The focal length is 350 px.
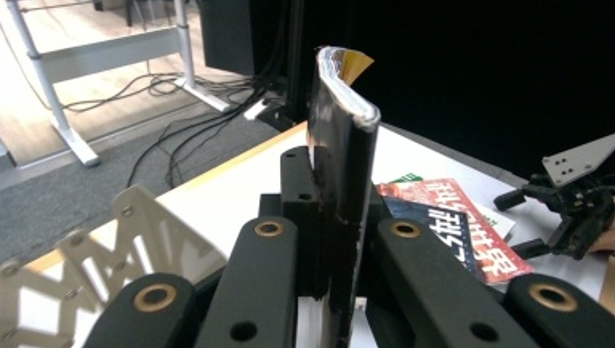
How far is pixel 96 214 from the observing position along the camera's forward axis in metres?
1.332

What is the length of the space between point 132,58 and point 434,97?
1.549 metres

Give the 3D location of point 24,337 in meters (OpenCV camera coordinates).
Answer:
(-0.224, 0.129, 0.262)

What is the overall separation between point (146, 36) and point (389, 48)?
4.201 feet

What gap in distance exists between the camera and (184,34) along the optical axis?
1979mm

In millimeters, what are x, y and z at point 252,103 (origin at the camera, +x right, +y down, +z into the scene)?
(-339, -429, 2119)

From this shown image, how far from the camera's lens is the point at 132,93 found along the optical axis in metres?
2.123

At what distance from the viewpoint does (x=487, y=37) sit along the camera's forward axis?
4.040ft

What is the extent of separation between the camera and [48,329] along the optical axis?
0.348 metres

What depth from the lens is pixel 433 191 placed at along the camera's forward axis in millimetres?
534

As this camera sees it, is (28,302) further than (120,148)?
No

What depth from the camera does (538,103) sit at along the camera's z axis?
121.5 centimetres

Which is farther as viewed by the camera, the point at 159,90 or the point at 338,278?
the point at 159,90

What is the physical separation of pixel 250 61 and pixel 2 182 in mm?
1319

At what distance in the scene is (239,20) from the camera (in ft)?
6.076

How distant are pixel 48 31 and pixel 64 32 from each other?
12.3cm

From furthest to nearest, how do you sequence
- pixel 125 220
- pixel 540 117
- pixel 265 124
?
pixel 265 124 > pixel 540 117 > pixel 125 220

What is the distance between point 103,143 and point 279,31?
3.542 ft

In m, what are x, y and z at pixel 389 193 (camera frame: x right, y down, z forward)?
(0.123, 0.029, 0.524)

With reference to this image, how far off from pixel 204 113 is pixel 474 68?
1406 mm

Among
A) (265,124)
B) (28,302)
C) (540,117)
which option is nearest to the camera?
(28,302)

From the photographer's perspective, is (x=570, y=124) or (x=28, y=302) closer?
(x=28, y=302)

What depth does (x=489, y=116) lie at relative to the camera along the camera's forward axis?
1344 mm
